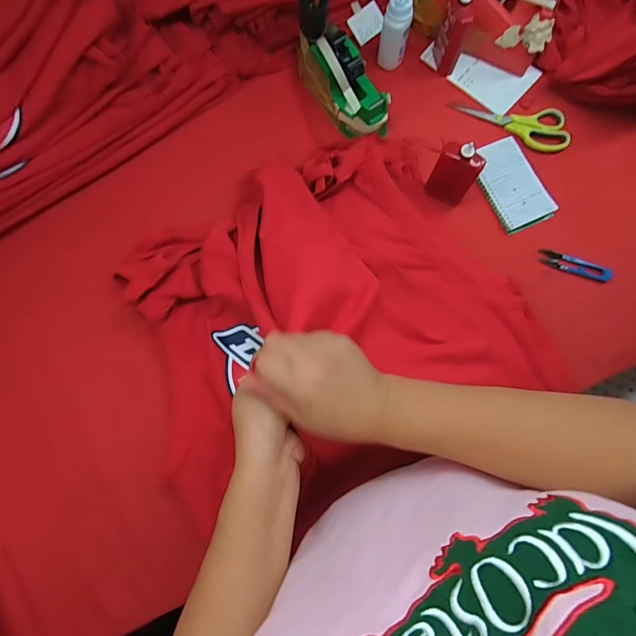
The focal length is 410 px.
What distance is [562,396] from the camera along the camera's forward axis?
1.072 ft

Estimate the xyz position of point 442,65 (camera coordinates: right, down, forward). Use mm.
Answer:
(197, -401, 644)

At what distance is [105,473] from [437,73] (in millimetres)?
769

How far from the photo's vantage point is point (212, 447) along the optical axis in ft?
1.64

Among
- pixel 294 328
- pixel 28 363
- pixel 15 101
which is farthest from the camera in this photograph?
pixel 28 363

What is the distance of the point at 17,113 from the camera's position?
0.53 m

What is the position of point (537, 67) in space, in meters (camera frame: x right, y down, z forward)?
(0.354, -0.405, 0.657)

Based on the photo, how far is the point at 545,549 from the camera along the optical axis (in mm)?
204

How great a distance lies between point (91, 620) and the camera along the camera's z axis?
505mm

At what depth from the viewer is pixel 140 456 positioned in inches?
20.70

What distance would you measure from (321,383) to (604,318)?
0.48 meters

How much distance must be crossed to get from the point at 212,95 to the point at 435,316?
0.47 meters

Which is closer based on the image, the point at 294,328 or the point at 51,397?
the point at 294,328

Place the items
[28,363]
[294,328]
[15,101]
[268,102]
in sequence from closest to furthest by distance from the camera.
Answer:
[294,328]
[15,101]
[28,363]
[268,102]

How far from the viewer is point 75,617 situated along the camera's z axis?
50.6 centimetres

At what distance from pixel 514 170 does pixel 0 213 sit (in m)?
0.75

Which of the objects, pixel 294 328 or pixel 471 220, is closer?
pixel 294 328

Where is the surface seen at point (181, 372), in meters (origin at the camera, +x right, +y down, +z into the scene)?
(-0.176, 0.071, 0.526)

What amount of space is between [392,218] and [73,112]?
1.493 ft

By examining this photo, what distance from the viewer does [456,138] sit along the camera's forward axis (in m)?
0.65

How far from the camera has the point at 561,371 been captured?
1.724 ft

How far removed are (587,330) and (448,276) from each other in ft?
0.71
